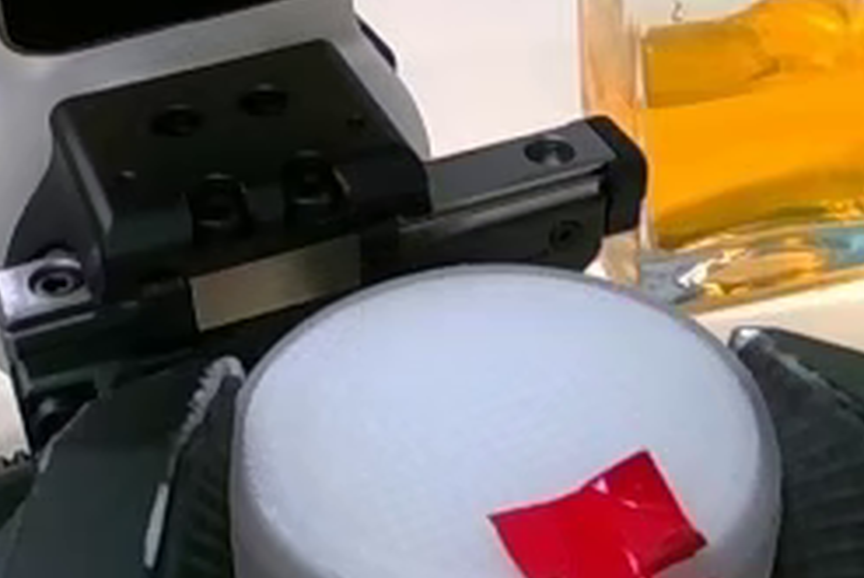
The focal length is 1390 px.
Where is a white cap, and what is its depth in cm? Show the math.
Location: (449, 401)
Edges: (237, 540), (768, 568)
Span in pixels = sqrt((768 - 237)**2 + (568 - 540)**2) = 532 px
Physical span ~ 3.3 cm
Depth = focal length * physical span / span in pixels = 1390 * 3.3 / 532 = 8.6 cm
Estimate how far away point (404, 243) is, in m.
0.15
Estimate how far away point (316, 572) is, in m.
0.08
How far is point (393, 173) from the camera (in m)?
0.14
